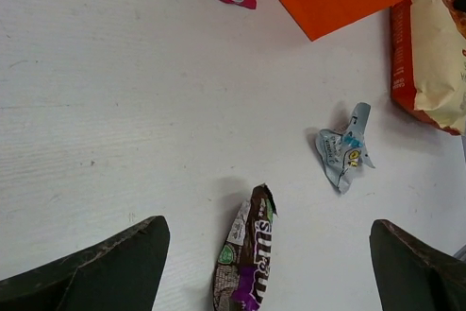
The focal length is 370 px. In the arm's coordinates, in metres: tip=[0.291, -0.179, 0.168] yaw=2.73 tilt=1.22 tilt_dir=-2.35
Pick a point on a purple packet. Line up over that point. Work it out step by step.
Purple packet: at (242, 264)
Spot straight below the gripper: (119, 237)
Offset right in the image ≈ 0.092 m
Offset up in the image ≈ -0.019 m
Image right, in the arm's axes = (cos(yaw), sin(yaw)) = (cos(2.73), sin(2.73)) = (-0.916, 0.400)
Image up, in the arm's axes = (-sin(yaw), cos(yaw)) = (-0.400, -0.916)
Move = offset right · image right + offset up · image up = 0.092 · (-0.916, 0.400) + (-0.019) · (-0.400, -0.916) = (-0.077, 0.054) m
Target = tip + move = (0.291, -0.179) + (-0.077, 0.054) = (0.214, -0.125) m
Distance to move = √((-0.077)² + 0.054²) = 0.094 m
Lined up before moving (within 0.02 m)? 0.094 ≥ 0.02, so no
